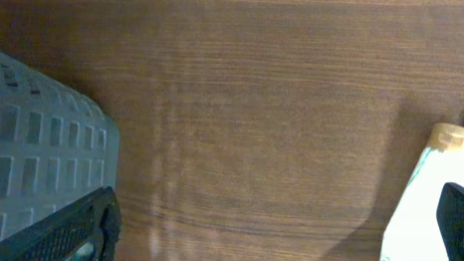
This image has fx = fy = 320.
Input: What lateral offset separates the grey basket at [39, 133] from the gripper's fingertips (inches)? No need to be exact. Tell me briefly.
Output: From here, 7 inches left.
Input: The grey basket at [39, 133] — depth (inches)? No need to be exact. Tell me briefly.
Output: It's roughly 10 inches from the lens.
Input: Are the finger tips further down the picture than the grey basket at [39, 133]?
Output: Yes.
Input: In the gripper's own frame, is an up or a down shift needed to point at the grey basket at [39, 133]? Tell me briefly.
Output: Move the gripper down.
